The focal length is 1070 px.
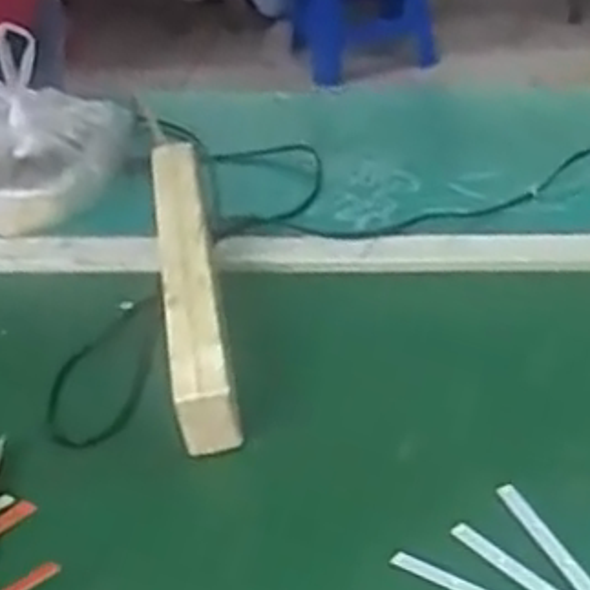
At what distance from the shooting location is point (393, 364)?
717 millimetres

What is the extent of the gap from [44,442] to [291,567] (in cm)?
20.9

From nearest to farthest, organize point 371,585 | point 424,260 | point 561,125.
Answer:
point 371,585 < point 424,260 < point 561,125

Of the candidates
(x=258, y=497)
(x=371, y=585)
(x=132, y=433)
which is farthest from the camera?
(x=132, y=433)

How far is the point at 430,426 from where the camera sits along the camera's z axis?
2.183 ft

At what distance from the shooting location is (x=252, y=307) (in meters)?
0.790

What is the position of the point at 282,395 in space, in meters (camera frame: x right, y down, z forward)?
(-0.008, 0.067, 0.718)

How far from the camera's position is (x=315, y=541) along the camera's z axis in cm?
60.2

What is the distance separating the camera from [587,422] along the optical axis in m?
0.647

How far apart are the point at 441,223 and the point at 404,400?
0.237 metres

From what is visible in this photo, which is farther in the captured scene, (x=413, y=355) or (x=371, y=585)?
(x=413, y=355)

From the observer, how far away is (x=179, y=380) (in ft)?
2.174

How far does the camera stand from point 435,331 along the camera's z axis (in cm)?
72.9

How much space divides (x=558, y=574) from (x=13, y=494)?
0.331 meters

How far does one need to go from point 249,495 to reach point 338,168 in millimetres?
423

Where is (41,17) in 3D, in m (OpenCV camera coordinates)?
(-0.362, -0.397, 1.640)

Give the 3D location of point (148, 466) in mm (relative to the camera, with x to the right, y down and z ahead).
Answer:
(-91, 108, 683)

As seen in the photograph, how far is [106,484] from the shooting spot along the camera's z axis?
2.197ft

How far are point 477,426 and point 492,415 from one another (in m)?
0.012

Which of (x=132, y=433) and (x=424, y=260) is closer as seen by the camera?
(x=132, y=433)

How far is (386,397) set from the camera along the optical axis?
694 mm

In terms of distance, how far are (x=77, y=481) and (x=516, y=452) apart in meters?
0.271
